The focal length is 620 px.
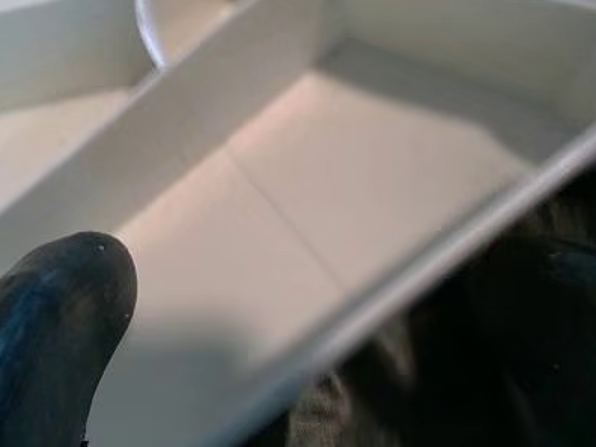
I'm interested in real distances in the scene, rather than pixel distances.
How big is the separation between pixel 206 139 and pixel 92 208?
29 millimetres

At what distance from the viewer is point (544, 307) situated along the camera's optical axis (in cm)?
8.5

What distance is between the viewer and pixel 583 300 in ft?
0.244

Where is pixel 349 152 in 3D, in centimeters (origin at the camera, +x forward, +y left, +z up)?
(13.7, -1.2, 1.6)

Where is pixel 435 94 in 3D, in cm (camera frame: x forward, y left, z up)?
(13.3, -3.0, 2.8)

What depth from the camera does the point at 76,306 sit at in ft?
0.245

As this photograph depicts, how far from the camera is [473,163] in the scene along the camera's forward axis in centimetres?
12.6

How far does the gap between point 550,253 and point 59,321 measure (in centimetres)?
6.3

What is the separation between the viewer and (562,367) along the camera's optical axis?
0.085 m

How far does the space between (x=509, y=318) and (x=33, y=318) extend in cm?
6.6

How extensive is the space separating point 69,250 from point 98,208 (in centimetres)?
4.4

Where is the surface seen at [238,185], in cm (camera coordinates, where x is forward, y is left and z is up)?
(13.9, 1.4, 0.9)

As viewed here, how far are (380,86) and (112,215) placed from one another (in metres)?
0.067

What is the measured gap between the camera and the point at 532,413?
9.1cm

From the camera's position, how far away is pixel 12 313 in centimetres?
6.4

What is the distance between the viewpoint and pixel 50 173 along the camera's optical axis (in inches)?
4.54

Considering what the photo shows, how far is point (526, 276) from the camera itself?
0.086 meters
